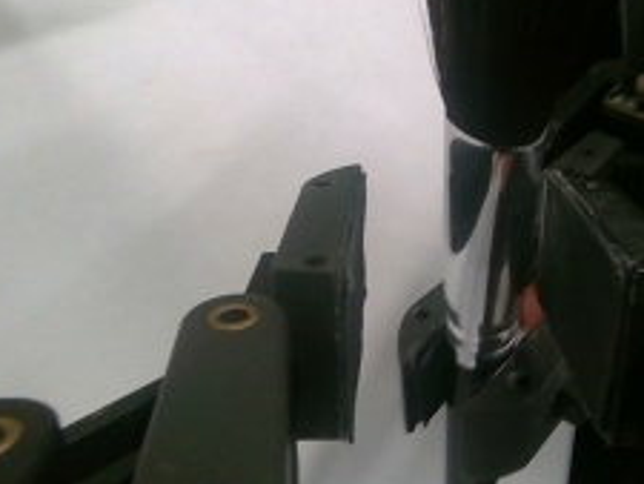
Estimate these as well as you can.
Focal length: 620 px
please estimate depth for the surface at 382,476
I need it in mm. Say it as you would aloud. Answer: two hundred eight millimetres
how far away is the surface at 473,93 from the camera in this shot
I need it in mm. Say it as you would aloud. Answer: sixty-nine millimetres
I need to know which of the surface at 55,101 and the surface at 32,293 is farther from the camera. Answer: the surface at 55,101
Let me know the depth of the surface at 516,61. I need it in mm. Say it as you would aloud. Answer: sixty-six millimetres
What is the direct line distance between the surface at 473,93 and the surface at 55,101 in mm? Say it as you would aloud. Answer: one hundred seventy-two millimetres
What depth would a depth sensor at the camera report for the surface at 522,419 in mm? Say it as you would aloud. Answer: one hundred five millimetres
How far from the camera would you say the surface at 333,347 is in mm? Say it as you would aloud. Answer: seventy-eight millimetres
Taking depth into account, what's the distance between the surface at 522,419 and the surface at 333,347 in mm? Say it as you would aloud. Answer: forty-six millimetres
